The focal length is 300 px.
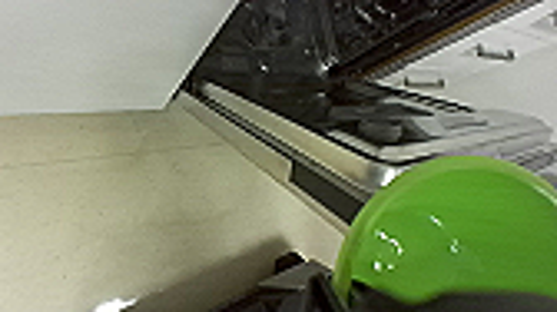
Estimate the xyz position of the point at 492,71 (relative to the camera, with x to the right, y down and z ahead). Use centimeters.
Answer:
(77.1, -30.6, 108.3)

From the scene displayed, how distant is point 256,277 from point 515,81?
1.106 meters

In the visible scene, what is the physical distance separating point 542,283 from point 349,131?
0.255 meters

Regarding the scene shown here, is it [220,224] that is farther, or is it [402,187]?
[220,224]

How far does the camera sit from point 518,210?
0.141 meters

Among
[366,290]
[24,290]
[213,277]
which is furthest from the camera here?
[213,277]

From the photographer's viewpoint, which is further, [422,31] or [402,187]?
[422,31]

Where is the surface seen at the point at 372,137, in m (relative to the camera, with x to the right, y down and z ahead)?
(0.110, -0.022, 0.351)

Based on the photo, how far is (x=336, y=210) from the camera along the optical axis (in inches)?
13.10

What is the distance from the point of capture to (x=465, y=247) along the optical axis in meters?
0.157

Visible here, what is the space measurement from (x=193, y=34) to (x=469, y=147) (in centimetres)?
45.5

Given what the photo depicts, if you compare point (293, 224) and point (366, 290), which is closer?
point (366, 290)

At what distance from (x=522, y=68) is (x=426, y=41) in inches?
18.93

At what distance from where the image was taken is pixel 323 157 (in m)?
0.366

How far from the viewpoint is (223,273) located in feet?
3.061

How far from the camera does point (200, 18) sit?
0.465 m

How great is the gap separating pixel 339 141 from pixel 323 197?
0.228ft

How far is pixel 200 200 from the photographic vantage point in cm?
94.4

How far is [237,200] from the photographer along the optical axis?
3.328ft

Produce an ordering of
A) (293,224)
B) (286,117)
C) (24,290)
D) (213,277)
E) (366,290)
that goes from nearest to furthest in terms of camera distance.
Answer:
(366,290)
(286,117)
(24,290)
(213,277)
(293,224)

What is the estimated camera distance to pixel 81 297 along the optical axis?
0.745 metres

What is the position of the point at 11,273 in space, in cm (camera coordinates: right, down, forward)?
(-61.3, 27.0, 68.9)

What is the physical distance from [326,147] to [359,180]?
0.195ft
